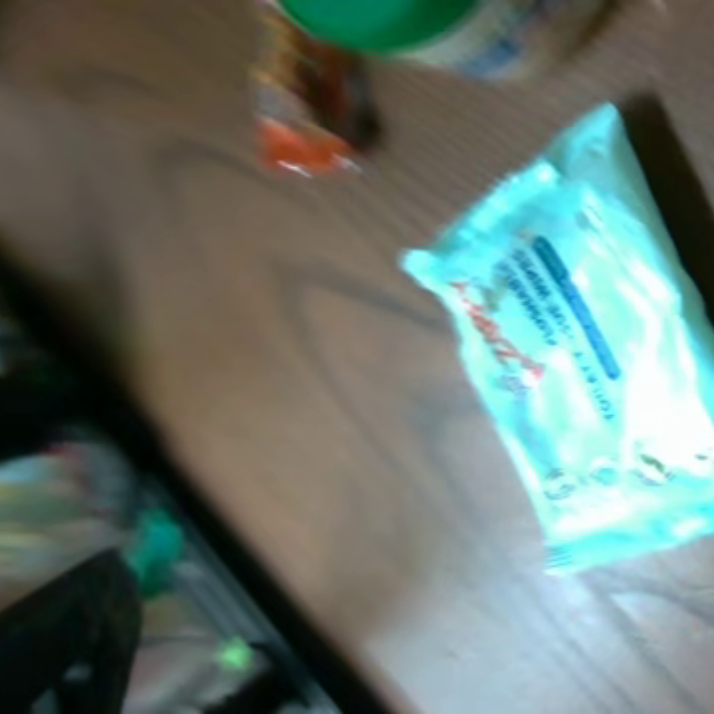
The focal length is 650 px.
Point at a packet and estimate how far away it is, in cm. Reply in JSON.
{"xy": [653, 467], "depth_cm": 19.2}
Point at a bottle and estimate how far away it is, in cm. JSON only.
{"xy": [480, 38], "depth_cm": 17.0}
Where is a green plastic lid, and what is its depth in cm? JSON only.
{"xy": [357, 32], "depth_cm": 15.9}
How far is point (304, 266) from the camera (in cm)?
29.9
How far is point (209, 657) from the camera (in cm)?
37.6
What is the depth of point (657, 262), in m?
0.178
